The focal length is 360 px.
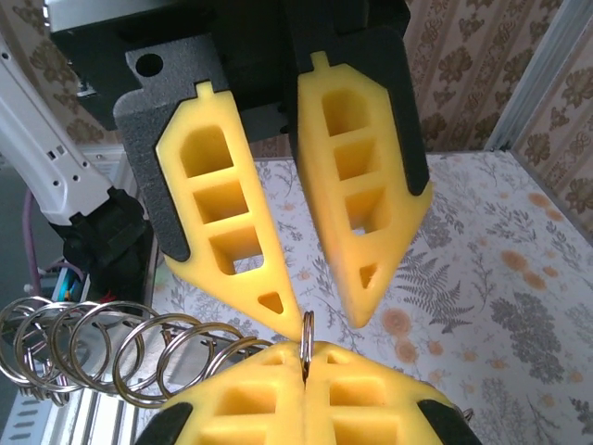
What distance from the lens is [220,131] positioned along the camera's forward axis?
8.4cm

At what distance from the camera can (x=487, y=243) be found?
0.593m

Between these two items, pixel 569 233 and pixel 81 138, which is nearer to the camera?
pixel 569 233

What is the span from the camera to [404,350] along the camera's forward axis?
459 mm

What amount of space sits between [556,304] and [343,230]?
0.577m

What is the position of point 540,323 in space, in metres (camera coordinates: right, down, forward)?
(0.336, 0.140, 0.498)

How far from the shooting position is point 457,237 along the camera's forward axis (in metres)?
0.596

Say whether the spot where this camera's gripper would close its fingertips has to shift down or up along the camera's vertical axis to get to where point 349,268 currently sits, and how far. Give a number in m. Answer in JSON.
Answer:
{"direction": "up", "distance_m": 0.024}

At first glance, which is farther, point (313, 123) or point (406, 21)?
point (406, 21)

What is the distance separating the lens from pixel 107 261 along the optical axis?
40.2 centimetres

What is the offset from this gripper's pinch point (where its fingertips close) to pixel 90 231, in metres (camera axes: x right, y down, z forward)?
(-0.224, -0.026, 0.290)

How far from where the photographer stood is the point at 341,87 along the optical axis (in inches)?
3.36

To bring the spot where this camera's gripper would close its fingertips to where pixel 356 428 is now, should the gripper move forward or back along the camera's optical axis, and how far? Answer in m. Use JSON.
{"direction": "back", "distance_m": 0.036}

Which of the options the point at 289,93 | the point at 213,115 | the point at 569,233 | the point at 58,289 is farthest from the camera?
the point at 569,233

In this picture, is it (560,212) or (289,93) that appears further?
(560,212)

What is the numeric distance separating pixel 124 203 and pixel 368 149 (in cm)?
38.8

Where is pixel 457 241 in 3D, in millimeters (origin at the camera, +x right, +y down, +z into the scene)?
(259, 32, 591)

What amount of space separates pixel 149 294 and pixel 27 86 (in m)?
0.278

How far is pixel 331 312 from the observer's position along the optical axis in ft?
1.604

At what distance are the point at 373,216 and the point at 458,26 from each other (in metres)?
0.688

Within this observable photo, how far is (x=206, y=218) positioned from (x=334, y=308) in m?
0.428

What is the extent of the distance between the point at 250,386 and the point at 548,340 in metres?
0.552

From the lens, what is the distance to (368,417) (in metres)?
0.058

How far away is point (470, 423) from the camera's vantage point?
0.405 meters

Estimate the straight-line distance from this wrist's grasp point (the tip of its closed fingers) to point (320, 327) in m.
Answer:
0.395

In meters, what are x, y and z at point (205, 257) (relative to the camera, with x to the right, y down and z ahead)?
(-0.022, 0.008, 0.084)

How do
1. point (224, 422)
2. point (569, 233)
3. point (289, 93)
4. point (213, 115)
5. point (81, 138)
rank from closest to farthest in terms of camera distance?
1. point (224, 422)
2. point (213, 115)
3. point (289, 93)
4. point (569, 233)
5. point (81, 138)
